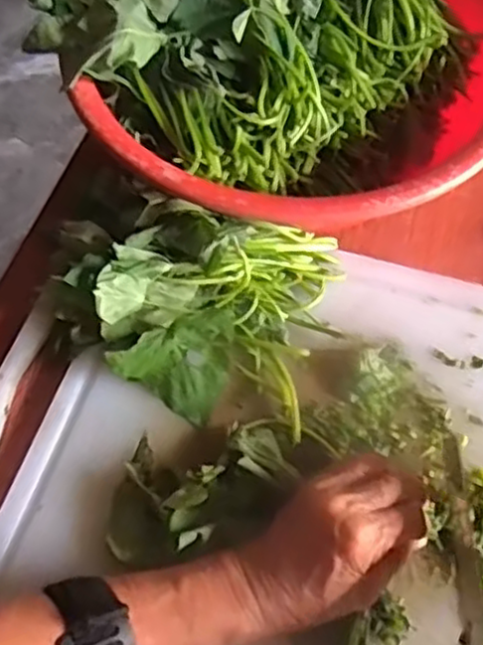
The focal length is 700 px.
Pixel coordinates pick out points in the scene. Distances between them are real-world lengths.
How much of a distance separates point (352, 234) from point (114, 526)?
28.8 cm

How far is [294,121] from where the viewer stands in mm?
504

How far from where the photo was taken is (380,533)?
38.7cm

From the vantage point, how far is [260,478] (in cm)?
44.5

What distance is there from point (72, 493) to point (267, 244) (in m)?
0.215

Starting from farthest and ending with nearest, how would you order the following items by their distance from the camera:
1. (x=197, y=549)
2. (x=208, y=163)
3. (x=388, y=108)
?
(x=388, y=108)
(x=208, y=163)
(x=197, y=549)

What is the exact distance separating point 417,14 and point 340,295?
234 mm

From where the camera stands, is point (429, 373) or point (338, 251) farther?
point (338, 251)

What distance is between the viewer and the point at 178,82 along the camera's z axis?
50.2cm

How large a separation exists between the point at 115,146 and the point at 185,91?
0.243 feet

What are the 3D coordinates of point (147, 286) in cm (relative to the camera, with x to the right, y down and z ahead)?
(-6.5, -2.5, 48.9)

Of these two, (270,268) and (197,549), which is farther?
(270,268)

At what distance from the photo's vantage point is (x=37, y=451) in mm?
481

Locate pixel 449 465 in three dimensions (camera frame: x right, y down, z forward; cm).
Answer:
(13.7, 9.4, 46.7)

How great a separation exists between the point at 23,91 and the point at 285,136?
0.897 metres

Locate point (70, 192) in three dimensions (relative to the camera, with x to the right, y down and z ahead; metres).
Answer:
(-0.143, -0.109, 0.587)

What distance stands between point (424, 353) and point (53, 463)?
0.878 feet

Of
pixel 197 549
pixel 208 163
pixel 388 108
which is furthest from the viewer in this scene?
pixel 388 108

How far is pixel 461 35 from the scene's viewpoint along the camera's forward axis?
56.2 centimetres

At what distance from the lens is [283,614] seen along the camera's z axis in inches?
15.55

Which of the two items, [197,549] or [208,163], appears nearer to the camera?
[197,549]

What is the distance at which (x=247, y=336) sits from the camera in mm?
507

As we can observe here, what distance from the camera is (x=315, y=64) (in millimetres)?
516
